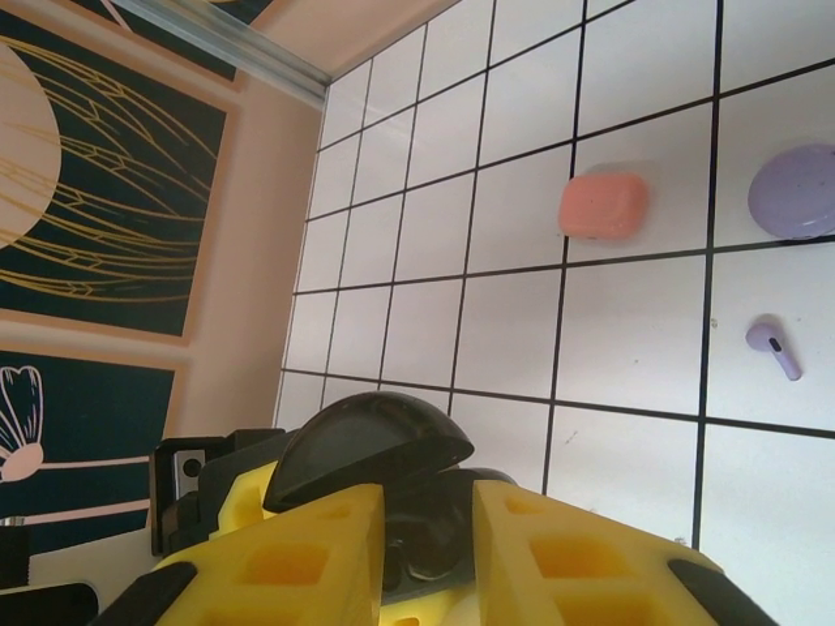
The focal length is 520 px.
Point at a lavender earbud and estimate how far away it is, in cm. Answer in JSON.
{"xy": [773, 347], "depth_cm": 26.4}
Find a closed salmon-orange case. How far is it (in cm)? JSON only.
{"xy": [604, 204], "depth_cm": 34.5}
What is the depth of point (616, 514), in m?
0.32
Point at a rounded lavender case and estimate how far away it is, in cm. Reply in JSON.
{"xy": [799, 188], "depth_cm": 26.3}
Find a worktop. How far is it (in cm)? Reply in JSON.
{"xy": [626, 326], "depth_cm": 33.7}
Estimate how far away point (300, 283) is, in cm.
67.6
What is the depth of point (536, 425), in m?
0.37
